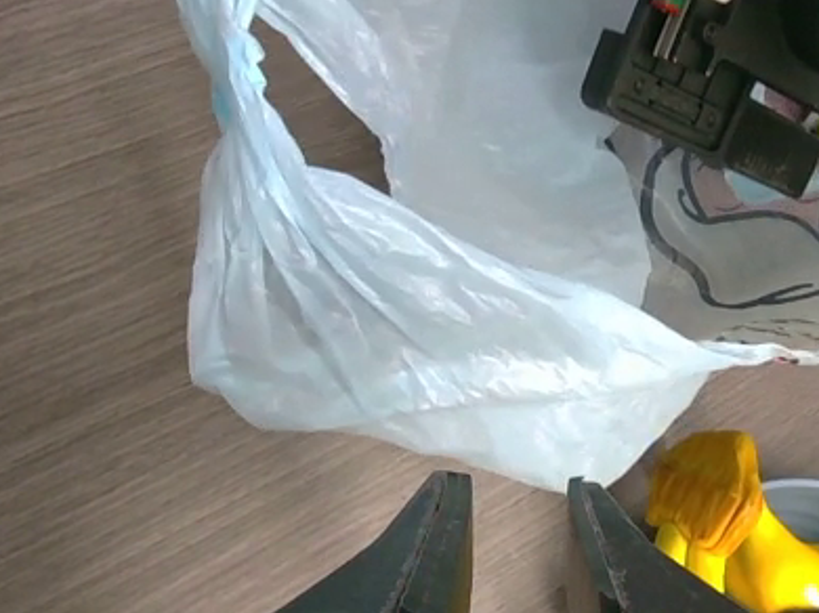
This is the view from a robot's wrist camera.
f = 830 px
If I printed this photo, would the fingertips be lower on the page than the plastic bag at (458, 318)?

Yes.

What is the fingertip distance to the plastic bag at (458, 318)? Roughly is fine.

That's about 4 cm.

